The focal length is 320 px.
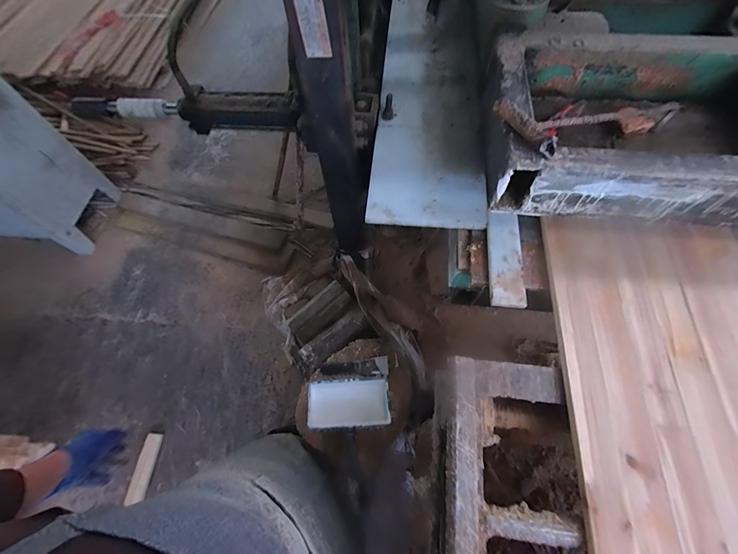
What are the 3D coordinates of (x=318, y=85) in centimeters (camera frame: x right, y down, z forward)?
(-10.5, -39.8, 67.5)

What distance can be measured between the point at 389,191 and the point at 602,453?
591 mm

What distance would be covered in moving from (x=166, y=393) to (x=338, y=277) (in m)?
0.897

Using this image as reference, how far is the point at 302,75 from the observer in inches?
27.33

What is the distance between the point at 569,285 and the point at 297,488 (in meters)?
0.613

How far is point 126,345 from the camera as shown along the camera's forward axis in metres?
1.491

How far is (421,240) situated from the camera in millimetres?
1666

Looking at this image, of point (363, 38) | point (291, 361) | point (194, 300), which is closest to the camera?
point (363, 38)

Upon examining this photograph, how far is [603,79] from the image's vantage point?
0.647m

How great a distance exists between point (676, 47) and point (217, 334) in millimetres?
1694

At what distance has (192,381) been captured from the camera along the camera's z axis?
141.4cm

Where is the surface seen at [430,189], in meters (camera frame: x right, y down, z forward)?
(0.137, -0.193, 0.717)

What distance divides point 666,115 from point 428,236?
1095mm

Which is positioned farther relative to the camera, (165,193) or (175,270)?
(165,193)

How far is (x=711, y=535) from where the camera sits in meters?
0.440

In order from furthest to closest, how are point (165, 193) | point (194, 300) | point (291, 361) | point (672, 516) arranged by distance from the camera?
point (165, 193) → point (194, 300) → point (291, 361) → point (672, 516)

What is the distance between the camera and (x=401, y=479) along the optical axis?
117.4 centimetres

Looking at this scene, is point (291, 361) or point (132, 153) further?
point (132, 153)

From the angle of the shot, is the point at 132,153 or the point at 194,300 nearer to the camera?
the point at 194,300

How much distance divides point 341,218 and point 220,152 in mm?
1397

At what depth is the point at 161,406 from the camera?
139.1 centimetres

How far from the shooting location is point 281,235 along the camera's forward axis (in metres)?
1.709

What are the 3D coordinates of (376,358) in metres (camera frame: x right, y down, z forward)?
(0.023, 0.238, 0.947)
